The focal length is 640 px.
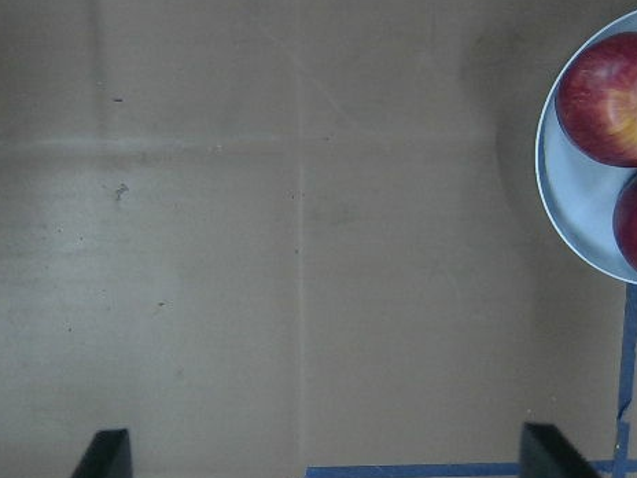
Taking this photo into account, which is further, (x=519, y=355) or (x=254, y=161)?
(x=519, y=355)

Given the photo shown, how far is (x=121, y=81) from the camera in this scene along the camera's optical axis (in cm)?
40.7

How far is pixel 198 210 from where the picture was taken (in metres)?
0.428

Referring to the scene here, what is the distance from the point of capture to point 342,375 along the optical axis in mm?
459

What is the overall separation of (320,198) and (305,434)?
6.76 inches

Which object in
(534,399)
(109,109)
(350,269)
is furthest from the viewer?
(534,399)

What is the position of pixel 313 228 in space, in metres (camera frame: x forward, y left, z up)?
(0.436, 0.004, 0.007)

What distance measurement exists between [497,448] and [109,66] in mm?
382

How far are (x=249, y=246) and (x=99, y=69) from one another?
0.503 feet

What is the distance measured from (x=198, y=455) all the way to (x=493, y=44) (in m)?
0.350

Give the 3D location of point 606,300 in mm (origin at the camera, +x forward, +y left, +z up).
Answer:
(462, -200, -42)

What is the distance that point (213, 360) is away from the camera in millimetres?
449

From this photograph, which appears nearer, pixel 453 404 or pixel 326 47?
pixel 326 47

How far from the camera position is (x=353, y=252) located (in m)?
0.442

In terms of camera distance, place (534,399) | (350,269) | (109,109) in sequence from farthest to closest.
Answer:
(534,399), (350,269), (109,109)

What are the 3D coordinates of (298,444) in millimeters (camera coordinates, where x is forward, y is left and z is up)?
(466, 15, -148)

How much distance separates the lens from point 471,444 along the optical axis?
0.477 m

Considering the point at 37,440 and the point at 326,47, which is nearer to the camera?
the point at 326,47

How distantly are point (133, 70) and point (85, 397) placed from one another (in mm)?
231

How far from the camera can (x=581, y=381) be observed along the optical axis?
18.63 inches

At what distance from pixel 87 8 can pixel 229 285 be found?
0.205m

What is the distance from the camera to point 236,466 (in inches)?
18.35

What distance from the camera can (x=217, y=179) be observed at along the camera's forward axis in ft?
1.393
